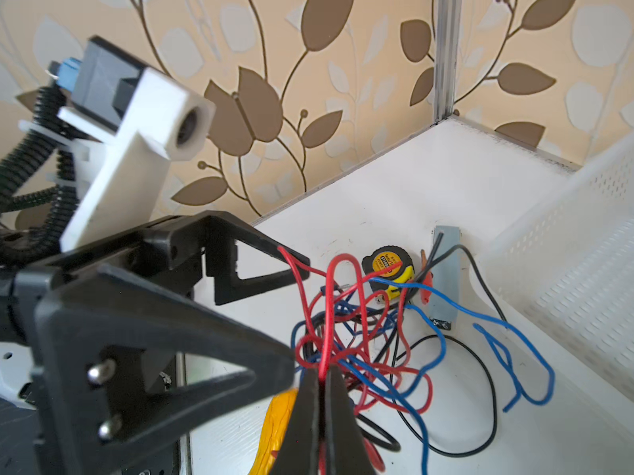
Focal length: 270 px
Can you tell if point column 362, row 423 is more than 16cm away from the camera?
Yes.
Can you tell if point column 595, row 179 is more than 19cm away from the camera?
Yes.
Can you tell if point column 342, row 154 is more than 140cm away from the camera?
No.
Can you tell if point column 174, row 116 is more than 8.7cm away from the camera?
Yes.
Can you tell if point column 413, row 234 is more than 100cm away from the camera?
No.
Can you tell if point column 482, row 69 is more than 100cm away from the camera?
No.
